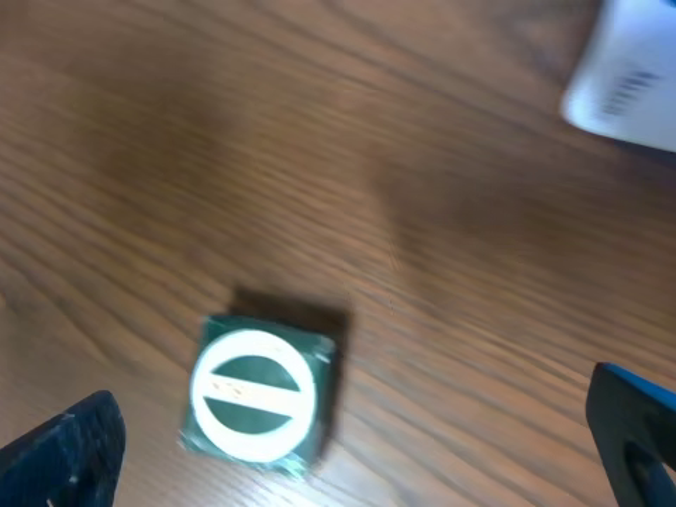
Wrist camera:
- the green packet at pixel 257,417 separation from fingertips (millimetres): 119
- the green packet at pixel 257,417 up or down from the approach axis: down
